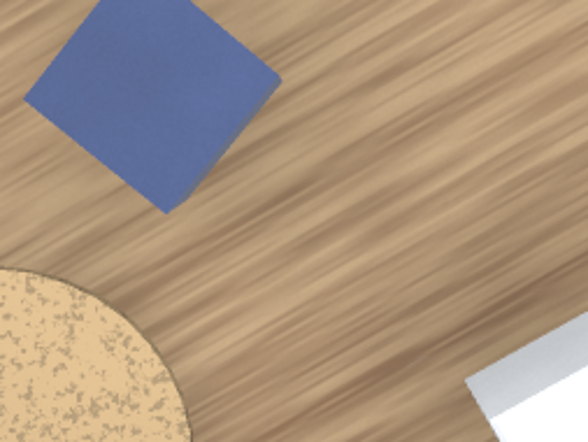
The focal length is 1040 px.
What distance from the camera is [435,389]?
240 millimetres

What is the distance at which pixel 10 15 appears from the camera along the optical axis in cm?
23.2

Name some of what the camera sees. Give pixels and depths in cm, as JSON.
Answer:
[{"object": "cube", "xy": [152, 87], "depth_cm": 19.9}]

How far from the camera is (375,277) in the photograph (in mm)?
237

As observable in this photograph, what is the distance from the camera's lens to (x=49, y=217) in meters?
0.24

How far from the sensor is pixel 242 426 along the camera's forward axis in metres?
0.24

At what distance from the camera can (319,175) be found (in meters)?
0.23

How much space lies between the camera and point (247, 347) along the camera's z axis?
0.24 meters

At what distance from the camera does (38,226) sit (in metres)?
0.24
